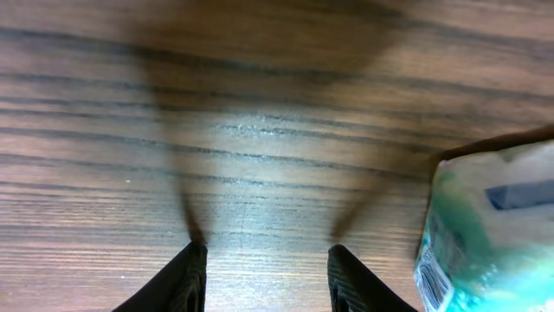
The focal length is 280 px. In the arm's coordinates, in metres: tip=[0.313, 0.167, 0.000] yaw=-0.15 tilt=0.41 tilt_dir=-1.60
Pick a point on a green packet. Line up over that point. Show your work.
Green packet: at (483, 271)
Spot straight below the gripper: (273, 244)
Gap right in the picture ≈ 0.042 m
Gap up in the picture ≈ 0.036 m, after correcting for the viewing angle (in raw pixels, the point is below the landing spot)
Picture right, in the arm's axes = (cos(yaw), sin(yaw)) = (cos(-0.15), sin(-0.15)) = (0.989, -0.149)
Picture up, in the arm's axes = (-sin(yaw), cos(yaw)) = (0.149, 0.989)
Move = gap right × picture right + gap up × picture up = 0.042 × (0.989, -0.149) + 0.036 × (0.149, 0.989) = (0.047, 0.029) m
New position = tip + move = (0.313, 0.167) + (0.047, 0.029) = (0.360, 0.196) m
Length of the move = √(0.047² + 0.029²) = 0.055 m
Lined up to begin with (within 0.02 m)? 0.055 ≥ 0.02, so no
